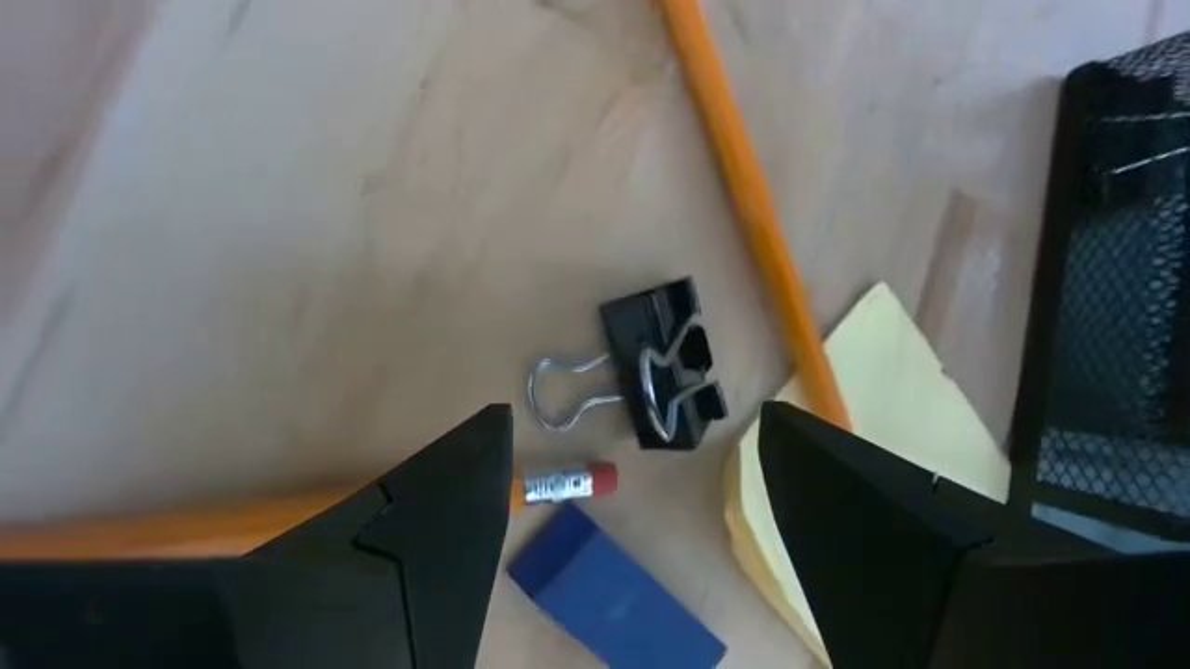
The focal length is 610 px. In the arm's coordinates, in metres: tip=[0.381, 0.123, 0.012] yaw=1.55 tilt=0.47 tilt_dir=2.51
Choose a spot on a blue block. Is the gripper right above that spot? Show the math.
Blue block: at (581, 577)
Spot straight below the gripper: (612, 419)
Offset right in the image: about -0.008 m
Offset up in the image: about -0.031 m
Image right, in the arm's axes = (cos(yaw), sin(yaw)) = (cos(1.55), sin(1.55)) = (0.021, 1.000)
Image up, in the arm's axes = (-sin(yaw), cos(yaw)) = (-1.000, 0.021)
Move = offset right * image right + offset up * image up = -0.008 * (0.021, 1.000) + (-0.031) * (-1.000, 0.021) = (0.031, -0.009) m
Goal = tip + move = (0.381, 0.123) + (0.031, -0.009) = (0.412, 0.114) m
Distance to move = sqrt(0.031^2 + (-0.009)^2) = 0.032 m
Lined up (within 0.02 m)? 0.032 >= 0.02, so no
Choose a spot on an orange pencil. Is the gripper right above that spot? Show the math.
Orange pencil: at (709, 90)
Spot straight below the gripper: (612, 419)
Offset right in the image: about 0.021 m
Offset up in the image: about 0.071 m
Image right, in the arm's axes = (cos(yaw), sin(yaw)) = (cos(1.55), sin(1.55)) = (0.021, 1.000)
Image up, in the arm's axes = (-sin(yaw), cos(yaw)) = (-1.000, 0.021)
Move = offset right * image right + offset up * image up = 0.021 * (0.021, 1.000) + 0.071 * (-1.000, 0.021) = (-0.071, 0.022) m
Goal = tip + move = (0.381, 0.123) + (-0.071, 0.022) = (0.310, 0.145) m
Distance to move = sqrt((-0.071)^2 + 0.022^2) = 0.074 m
Lined up (within 0.02 m)? 0.074 >= 0.02, so no
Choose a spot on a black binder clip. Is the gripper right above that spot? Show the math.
Black binder clip: at (659, 346)
Spot straight below the gripper: (612, 419)
Offset right in the image: about 0.009 m
Offset up in the image: about 0.015 m
Image right, in the arm's axes = (cos(yaw), sin(yaw)) = (cos(1.55), sin(1.55)) = (0.021, 1.000)
Image up, in the arm's axes = (-sin(yaw), cos(yaw)) = (-1.000, 0.021)
Move = offset right * image right + offset up * image up = 0.009 * (0.021, 1.000) + 0.015 * (-1.000, 0.021) = (-0.015, 0.009) m
Goal = tip + move = (0.381, 0.123) + (-0.015, 0.009) = (0.366, 0.132) m
Distance to move = sqrt((-0.015)^2 + 0.009^2) = 0.017 m
Lined up (within 0.02 m)? 0.017 < 0.02, so yes
